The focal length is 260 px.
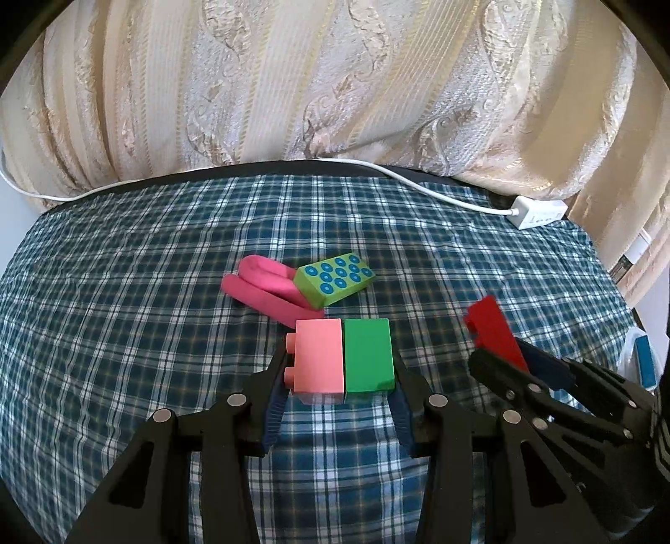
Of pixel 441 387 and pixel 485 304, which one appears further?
pixel 441 387

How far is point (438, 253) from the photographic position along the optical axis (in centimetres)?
24.9

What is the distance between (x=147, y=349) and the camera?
0.507 ft

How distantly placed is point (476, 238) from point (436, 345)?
168 millimetres

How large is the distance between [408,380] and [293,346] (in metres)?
0.048

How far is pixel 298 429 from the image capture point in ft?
0.447

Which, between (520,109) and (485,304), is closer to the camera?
(485,304)

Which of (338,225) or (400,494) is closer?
(400,494)

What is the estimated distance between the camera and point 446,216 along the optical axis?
0.297 metres

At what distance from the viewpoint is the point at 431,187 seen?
0.341 metres

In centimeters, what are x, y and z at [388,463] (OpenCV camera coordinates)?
(3.2, 10.9, 12.6)

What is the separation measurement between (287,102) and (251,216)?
163mm

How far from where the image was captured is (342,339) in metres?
0.102

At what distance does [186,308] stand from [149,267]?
7.5 centimetres

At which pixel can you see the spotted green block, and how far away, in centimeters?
(334, 280), 18.0 centimeters

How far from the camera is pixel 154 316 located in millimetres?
173

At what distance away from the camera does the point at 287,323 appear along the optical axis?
6.74 inches

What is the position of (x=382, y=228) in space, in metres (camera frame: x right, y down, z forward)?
(0.049, -0.057, 0.265)
